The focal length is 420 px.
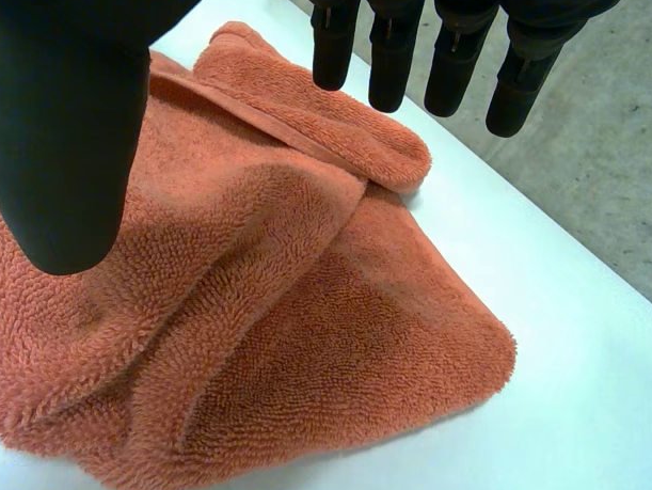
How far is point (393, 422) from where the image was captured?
0.553ft

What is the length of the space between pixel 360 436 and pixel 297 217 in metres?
0.09

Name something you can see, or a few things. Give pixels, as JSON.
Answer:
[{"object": "folded towel", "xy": [247, 307]}]

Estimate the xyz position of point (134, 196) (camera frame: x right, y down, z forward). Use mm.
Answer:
(-62, -16, 135)

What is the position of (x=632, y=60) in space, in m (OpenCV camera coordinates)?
(0.345, -0.209, 0.475)

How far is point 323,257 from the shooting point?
0.689ft

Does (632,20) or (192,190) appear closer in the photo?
(192,190)

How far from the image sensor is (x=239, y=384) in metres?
0.14

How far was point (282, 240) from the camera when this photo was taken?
176mm

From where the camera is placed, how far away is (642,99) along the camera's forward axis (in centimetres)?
47.6

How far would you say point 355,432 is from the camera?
157 mm

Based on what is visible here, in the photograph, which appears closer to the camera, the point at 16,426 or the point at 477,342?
the point at 16,426

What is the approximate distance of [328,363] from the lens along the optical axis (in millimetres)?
168

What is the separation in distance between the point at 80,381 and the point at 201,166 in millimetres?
117

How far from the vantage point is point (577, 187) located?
537mm

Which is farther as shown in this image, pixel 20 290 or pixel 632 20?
pixel 632 20

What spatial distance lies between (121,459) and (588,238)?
583 millimetres

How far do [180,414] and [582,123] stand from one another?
0.57 metres
